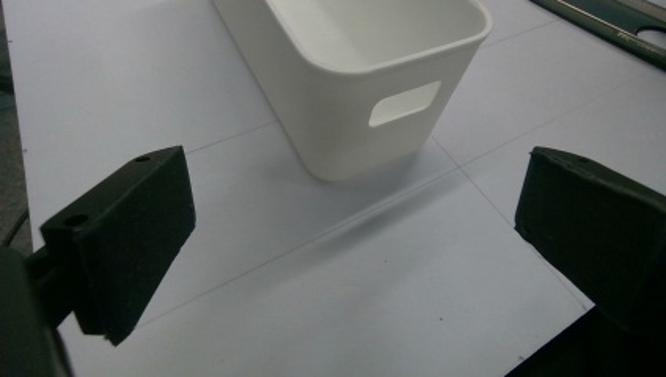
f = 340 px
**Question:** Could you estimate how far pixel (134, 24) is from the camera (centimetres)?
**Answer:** 29.2 cm

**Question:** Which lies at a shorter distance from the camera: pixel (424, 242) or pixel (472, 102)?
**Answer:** pixel (424, 242)

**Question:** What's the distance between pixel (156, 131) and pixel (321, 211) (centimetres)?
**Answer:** 12.8 cm

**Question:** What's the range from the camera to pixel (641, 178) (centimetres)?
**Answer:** 23.5 cm

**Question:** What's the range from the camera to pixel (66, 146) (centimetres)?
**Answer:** 22.1 cm

